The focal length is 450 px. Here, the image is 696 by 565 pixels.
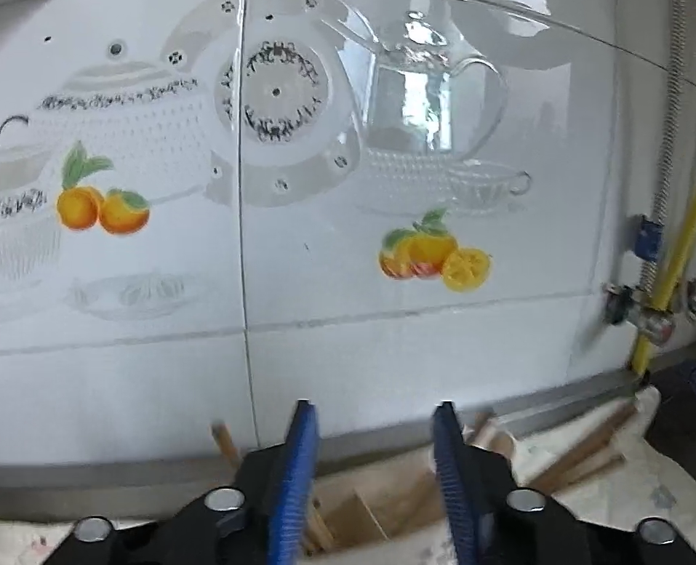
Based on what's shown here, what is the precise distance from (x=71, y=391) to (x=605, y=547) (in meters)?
0.339

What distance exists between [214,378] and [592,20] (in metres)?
0.437

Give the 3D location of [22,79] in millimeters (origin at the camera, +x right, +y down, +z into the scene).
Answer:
(-208, -130, 206)

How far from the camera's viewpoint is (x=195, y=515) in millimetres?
77

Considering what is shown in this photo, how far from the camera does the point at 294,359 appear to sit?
331 millimetres

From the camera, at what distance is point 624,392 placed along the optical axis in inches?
17.56

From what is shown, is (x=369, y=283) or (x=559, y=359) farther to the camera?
(x=559, y=359)

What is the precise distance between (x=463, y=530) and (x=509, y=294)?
0.316 meters

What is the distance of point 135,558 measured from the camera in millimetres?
69

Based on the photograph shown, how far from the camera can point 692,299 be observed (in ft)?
1.393

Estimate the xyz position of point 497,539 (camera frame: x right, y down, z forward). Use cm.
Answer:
(2.8, 5.0, 7.3)

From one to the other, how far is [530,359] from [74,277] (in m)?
0.399

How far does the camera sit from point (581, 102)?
0.330 meters

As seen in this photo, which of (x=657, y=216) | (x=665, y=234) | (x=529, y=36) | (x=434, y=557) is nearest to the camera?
(x=434, y=557)

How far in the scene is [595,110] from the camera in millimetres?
337

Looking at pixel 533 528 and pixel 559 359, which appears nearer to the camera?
pixel 533 528

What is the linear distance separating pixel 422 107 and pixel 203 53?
15.2 cm

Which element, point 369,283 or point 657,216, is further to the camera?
point 657,216

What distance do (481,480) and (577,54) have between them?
0.368 meters

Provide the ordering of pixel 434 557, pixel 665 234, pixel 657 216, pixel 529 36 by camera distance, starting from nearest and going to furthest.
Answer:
pixel 434 557
pixel 529 36
pixel 657 216
pixel 665 234

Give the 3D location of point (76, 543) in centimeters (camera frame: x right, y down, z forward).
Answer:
(-5.4, 4.9, 6.4)

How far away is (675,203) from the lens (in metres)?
0.406

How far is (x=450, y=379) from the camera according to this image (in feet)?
1.263
